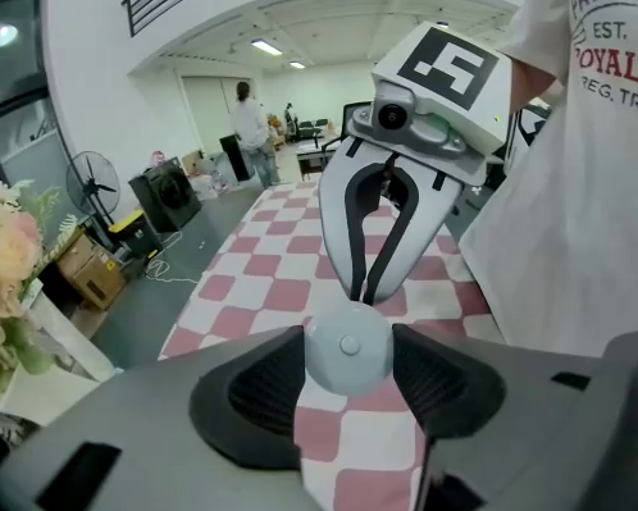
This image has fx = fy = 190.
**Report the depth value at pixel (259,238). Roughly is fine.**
About 518mm.

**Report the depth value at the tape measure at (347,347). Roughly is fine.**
About 91mm.

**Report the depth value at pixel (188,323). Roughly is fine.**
About 360mm.

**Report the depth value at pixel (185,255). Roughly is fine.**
About 1978mm.

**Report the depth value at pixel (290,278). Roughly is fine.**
About 397mm.

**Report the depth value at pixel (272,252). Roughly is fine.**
About 467mm.

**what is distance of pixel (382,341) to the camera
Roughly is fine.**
About 92mm.

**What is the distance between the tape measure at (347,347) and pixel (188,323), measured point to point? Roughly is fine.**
About 399mm.

